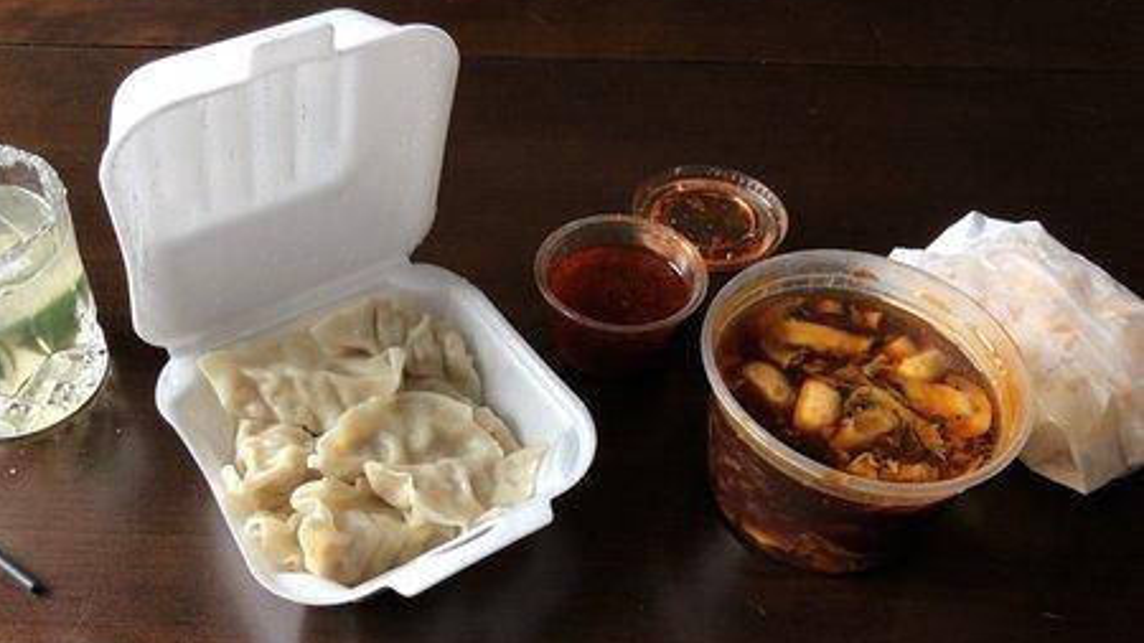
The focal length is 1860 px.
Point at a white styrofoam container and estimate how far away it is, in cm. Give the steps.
Location: (308, 240)
Endpoints: (202, 52), (491, 550)
Span in pixels = √((491 - 202)² + (550 - 52)²) = 576 px
Physical span ≈ 21.1 cm
Depth = focal length · physical span / span in pixels = 1860 · 21.1 / 576 = 68.1 cm
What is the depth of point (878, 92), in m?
0.876
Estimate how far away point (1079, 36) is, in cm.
91.5
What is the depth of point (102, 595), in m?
0.649
